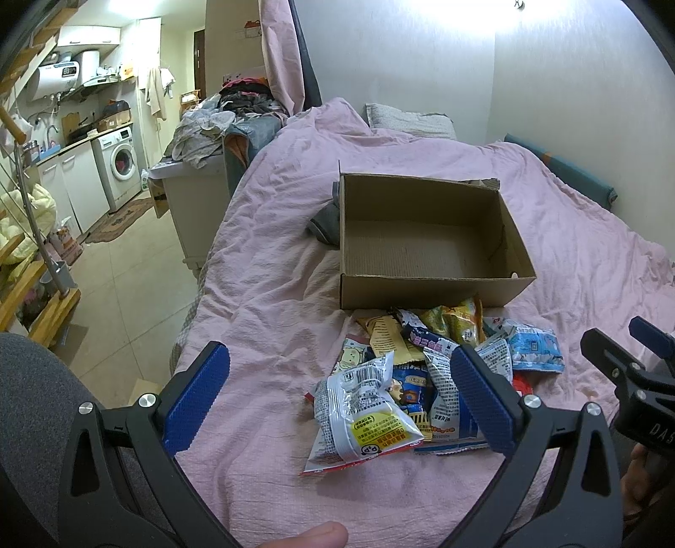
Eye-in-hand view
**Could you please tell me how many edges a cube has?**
Twelve edges

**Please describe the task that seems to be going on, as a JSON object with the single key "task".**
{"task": "packing snack packets into a box"}

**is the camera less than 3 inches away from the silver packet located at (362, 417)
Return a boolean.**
False

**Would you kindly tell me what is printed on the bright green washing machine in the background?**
The washing machine in the background is white, not bright green.

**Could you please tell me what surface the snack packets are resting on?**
A bed with a pink sheet

